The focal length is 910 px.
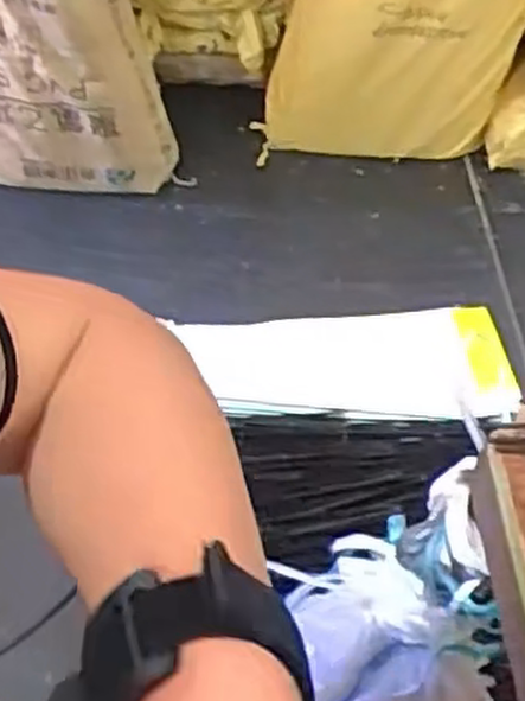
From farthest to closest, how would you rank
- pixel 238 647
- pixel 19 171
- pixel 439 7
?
pixel 19 171
pixel 439 7
pixel 238 647

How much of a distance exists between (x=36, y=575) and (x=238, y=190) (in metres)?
0.838

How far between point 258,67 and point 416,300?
62.8cm

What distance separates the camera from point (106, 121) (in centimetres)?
151.0

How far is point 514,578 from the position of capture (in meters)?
0.447

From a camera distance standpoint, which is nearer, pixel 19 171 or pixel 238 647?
pixel 238 647

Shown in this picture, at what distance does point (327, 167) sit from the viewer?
5.981ft

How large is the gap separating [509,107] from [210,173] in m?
0.585

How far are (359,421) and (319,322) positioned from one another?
0.259 metres

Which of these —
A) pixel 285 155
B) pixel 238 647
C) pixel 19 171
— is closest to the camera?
pixel 238 647

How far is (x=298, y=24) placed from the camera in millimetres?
1750

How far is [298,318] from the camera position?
1.544 m

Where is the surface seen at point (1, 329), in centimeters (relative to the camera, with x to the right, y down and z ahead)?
(-9.1, -0.8, 31.3)

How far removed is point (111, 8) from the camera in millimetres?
1393

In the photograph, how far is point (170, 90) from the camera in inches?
73.18

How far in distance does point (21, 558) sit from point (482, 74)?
108.0 cm

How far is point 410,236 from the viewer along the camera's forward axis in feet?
5.636

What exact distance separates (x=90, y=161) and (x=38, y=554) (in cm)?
70.1

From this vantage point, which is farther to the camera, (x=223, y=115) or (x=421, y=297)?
(x=223, y=115)

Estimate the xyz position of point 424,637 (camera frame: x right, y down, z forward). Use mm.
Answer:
(99, 175, 581)

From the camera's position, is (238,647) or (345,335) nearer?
(238,647)

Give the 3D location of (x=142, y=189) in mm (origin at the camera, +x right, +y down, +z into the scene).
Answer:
(-225, -303, 1677)

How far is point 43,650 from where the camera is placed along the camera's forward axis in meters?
1.198
